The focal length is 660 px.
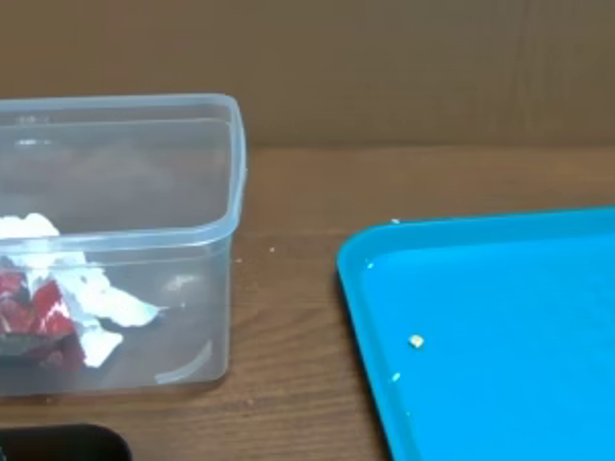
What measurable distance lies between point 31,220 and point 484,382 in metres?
0.310

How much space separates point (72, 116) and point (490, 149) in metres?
0.370

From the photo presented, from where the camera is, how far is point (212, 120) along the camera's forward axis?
434mm

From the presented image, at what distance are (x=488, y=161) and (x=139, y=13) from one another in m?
0.329

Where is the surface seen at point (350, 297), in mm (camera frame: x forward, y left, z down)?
(386, -25, 39)

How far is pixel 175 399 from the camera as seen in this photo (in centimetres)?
34.0

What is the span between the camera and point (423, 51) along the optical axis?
22.76 inches

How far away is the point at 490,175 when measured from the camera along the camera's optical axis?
56.1cm

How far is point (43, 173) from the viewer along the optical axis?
45.0cm

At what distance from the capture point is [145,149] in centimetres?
44.5

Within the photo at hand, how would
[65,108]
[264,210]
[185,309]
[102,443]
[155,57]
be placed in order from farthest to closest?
[155,57]
[264,210]
[65,108]
[185,309]
[102,443]

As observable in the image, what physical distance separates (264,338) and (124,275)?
4.30 inches

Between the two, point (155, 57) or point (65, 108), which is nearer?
point (65, 108)

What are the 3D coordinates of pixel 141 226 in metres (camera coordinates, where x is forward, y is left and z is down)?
(0.480, 0.120, -0.003)

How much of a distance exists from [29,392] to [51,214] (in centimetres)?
16.6

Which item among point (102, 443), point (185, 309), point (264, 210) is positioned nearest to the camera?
point (102, 443)

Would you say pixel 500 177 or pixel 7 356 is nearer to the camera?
pixel 7 356

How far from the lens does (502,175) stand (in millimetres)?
560

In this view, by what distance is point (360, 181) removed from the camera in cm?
55.5

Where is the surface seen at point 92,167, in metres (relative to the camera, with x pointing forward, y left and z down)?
(0.450, 0.145, -0.043)

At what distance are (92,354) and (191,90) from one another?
329 millimetres

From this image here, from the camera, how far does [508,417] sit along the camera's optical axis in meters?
0.322

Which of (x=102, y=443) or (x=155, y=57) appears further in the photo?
(x=155, y=57)
